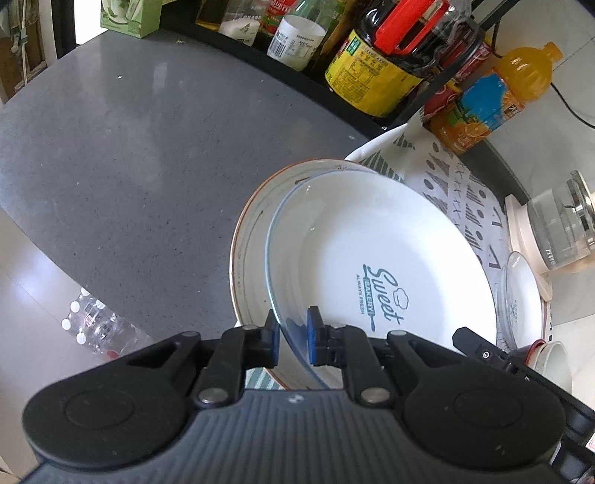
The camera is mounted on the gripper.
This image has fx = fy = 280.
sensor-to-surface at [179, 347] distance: 3.2 inches
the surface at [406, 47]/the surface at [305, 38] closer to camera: the surface at [406, 47]
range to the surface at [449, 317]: 8.2 inches
